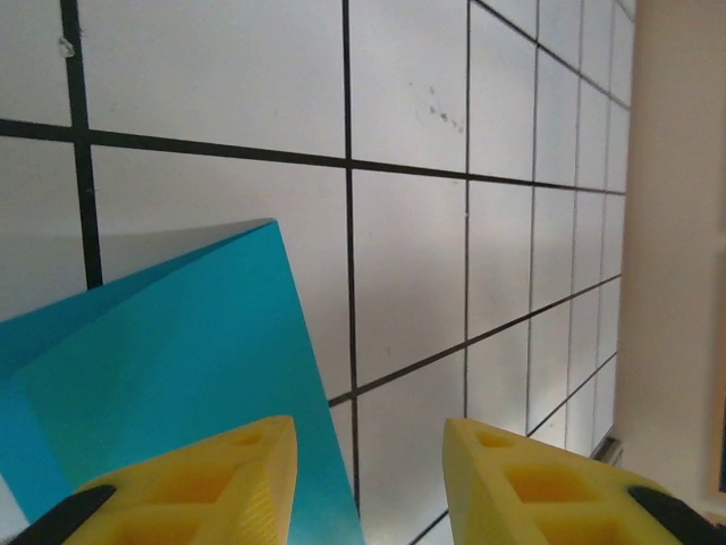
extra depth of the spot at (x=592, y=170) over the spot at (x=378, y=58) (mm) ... 249
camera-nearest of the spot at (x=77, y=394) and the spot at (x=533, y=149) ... spot at (x=77, y=394)
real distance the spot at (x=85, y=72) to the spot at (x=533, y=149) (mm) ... 297
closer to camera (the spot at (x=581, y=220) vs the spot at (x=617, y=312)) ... spot at (x=581, y=220)
